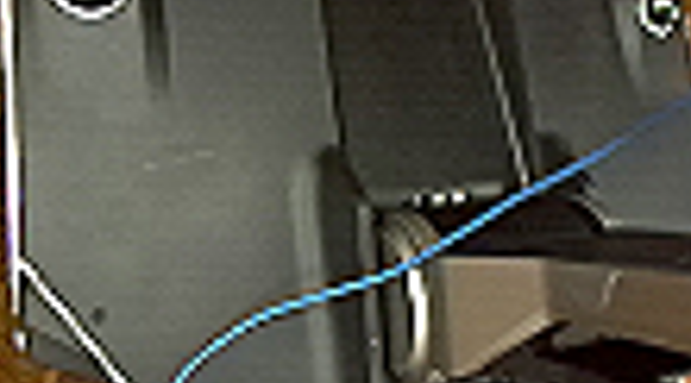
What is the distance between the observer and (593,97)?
54.6 centimetres

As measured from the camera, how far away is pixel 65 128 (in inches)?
15.38

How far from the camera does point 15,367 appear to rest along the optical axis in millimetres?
656

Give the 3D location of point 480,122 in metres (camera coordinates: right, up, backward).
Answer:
(0.127, 0.065, -0.529)

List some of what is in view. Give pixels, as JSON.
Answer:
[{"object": "thin blue cable", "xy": [361, 285]}]

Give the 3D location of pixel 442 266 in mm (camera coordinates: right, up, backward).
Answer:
(59, -45, -340)

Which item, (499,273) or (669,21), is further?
(669,21)

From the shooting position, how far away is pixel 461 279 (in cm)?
33.0

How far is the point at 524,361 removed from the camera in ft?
1.003

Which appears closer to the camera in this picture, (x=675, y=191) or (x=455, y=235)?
(x=455, y=235)

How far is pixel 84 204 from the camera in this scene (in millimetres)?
387

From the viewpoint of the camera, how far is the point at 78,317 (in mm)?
374

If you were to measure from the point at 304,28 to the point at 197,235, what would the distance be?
18.0cm

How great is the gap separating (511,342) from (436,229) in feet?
0.309

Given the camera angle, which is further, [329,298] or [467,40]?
[467,40]

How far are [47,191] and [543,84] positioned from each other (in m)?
0.420

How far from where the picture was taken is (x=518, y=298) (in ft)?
0.969

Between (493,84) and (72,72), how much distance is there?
362mm
